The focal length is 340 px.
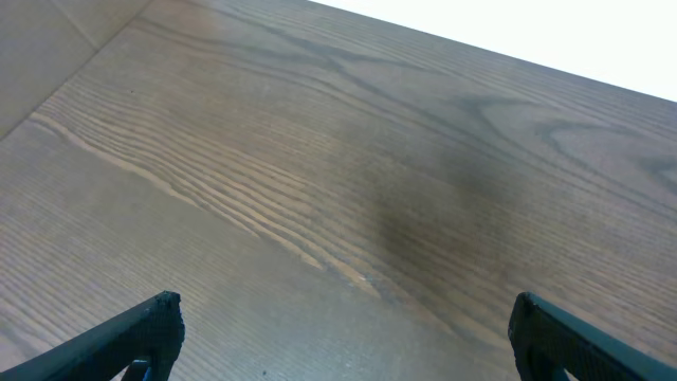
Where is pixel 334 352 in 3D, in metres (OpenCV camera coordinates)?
(-0.006, 0.143, 0.303)

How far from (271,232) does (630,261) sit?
1.142ft

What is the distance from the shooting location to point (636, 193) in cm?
34.8

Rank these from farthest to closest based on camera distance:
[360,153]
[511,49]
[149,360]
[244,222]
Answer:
[511,49], [360,153], [244,222], [149,360]

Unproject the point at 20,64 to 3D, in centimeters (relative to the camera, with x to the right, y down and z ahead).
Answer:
(-40.7, -16.1, 43.2)

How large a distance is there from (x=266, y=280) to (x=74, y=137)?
324 mm

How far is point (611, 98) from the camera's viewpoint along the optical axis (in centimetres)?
39.9

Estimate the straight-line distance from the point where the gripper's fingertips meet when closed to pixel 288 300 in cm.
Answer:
24.7

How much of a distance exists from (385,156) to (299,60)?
0.188 meters

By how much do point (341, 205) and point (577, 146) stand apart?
26.8cm

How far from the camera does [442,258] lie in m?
0.333

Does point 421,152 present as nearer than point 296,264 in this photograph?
No

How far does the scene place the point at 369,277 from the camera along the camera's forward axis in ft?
1.083

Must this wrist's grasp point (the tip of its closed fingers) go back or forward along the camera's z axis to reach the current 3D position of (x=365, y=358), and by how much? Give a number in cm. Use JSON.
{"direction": "forward", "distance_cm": 20.5}

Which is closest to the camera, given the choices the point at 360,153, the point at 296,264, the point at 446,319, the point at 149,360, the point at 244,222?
the point at 149,360

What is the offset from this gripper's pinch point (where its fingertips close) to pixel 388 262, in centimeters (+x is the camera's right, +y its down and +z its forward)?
(4.7, 3.6, 24.0)

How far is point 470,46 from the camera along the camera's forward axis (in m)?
0.451

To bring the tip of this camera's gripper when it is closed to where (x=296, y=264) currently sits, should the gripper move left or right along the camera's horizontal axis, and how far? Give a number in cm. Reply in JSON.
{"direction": "left", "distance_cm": 4.3}

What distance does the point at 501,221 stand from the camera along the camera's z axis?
0.345 meters

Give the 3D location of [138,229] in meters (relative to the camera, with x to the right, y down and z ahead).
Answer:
(-0.220, 0.041, 0.370)

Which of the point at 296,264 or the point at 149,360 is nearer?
the point at 149,360

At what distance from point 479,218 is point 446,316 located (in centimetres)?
10.4

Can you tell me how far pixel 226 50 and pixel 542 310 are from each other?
1.656 ft

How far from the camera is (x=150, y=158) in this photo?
0.411 metres

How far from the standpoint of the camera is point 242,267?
343 millimetres

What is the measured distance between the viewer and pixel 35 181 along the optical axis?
1.335 ft

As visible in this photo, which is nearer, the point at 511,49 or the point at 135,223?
the point at 135,223
